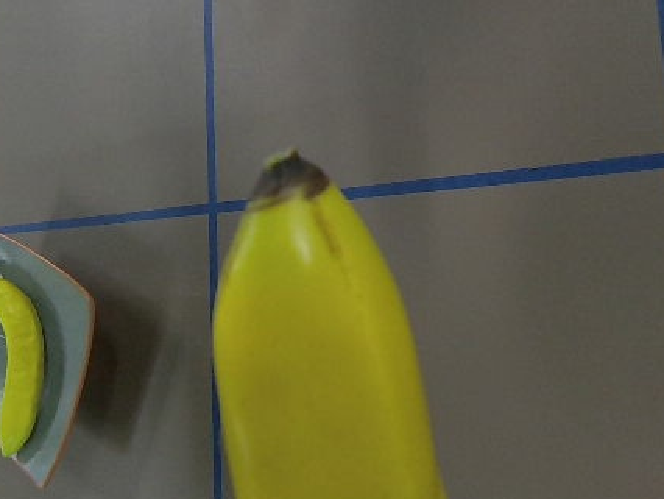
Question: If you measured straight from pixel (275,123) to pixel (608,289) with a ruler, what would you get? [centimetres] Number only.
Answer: 31.3

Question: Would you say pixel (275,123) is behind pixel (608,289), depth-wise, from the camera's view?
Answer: Yes.

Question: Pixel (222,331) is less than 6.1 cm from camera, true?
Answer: No.

